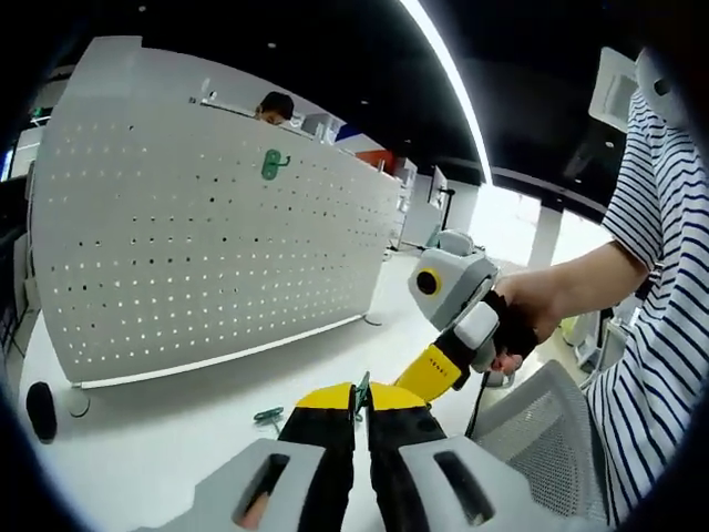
Input: From this vantage point, how far off is the spot at (379,426) (meters)? Just the number.
Output: 0.07
Input: Check whether the distance from the camera to the spot at (408,195) is below 11 m.
Output: yep
Input: Is the spot at (533,200) more than 9 m from where the picture was taken?
Output: nope
